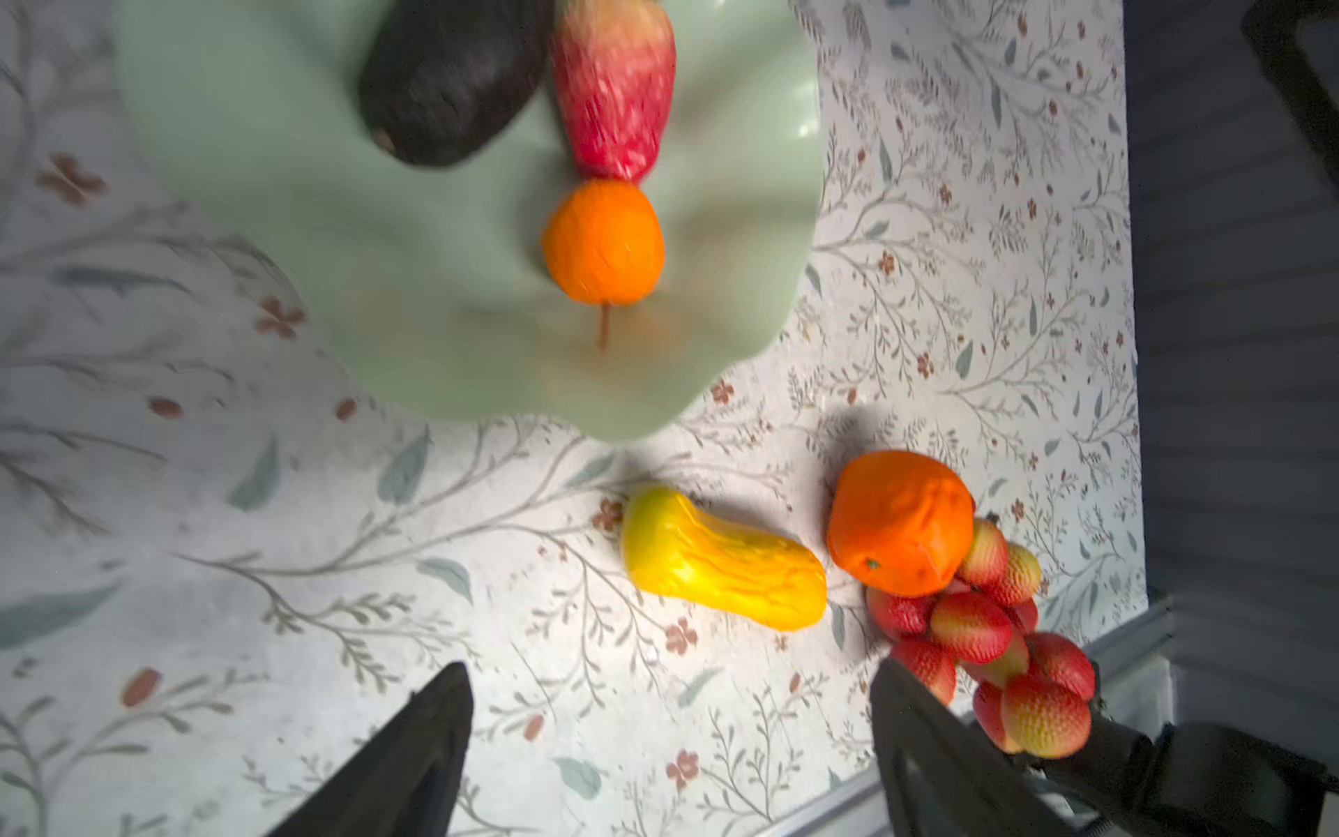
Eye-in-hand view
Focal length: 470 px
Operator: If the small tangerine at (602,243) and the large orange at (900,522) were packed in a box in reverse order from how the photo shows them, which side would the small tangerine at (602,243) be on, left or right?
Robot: right
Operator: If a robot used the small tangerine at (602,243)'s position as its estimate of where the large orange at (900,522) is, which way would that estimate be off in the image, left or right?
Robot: left
